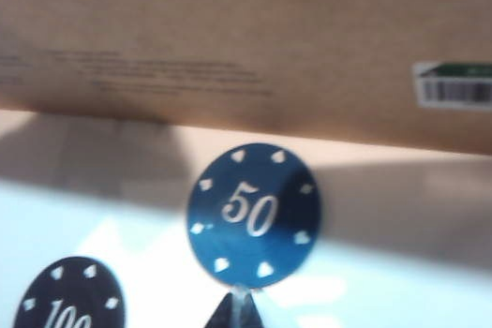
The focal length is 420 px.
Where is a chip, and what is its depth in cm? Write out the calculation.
Position in the image: (255, 201)
Endpoints: (253, 143), (253, 287)
Size in the image = 287 − 143 = 144 px
True size ≈ 3.8 cm
Distance = focal length × true size / size in the image = 420 × 3.8 / 144 = 11.1 cm
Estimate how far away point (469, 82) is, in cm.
7.2
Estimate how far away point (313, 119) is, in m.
0.103
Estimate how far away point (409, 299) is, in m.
0.094
